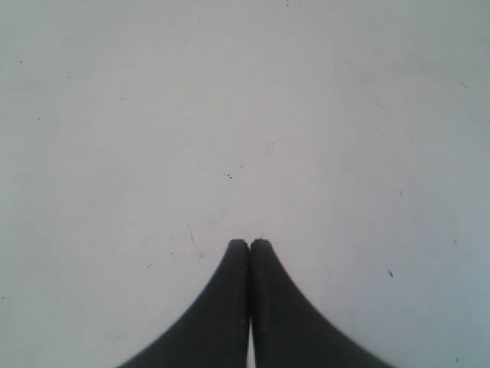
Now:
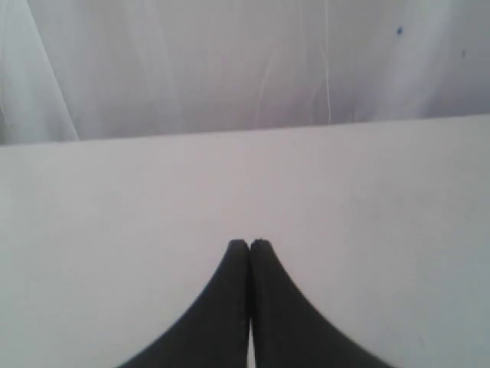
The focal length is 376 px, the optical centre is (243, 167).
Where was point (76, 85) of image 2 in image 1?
out of view
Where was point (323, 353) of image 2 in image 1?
on the gripper
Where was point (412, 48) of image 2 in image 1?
out of view
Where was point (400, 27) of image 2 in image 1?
out of view
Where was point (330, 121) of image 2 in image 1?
out of view
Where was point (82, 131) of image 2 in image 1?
out of view
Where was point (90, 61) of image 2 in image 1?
out of view
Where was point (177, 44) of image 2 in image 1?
out of view
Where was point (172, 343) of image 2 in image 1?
on the gripper
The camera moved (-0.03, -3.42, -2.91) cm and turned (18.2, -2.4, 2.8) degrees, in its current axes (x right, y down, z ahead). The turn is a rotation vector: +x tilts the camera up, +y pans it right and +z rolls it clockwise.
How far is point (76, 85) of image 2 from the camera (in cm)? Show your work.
Match in image 1: out of view, so can't triangulate
Estimated depth: about 61.1 cm
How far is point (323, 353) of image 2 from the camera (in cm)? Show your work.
Match in image 1: it moves with the camera, so can't triangulate
Estimated depth: about 6.3 cm
